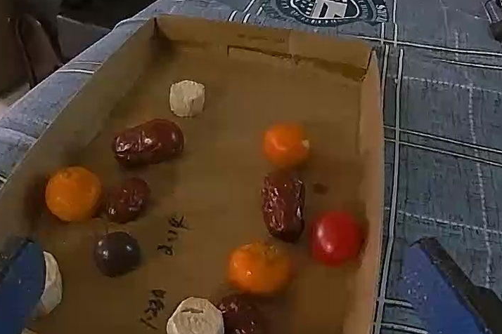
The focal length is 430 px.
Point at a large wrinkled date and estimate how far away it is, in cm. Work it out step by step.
Pixel: (155, 141)
Edge pixels: (114, 153), (182, 132)
Apparent span = √((182 − 114)² + (153 − 132)²) = 71 px
True span ≈ 4.7 cm
Distance = focal length × true span / apparent span = 430 × 4.7 / 71 = 28.5 cm
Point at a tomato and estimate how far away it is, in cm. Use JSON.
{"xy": [338, 233], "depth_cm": 21.9}
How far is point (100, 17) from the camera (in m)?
1.243
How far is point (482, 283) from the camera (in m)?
0.215
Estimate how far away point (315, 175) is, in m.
0.283
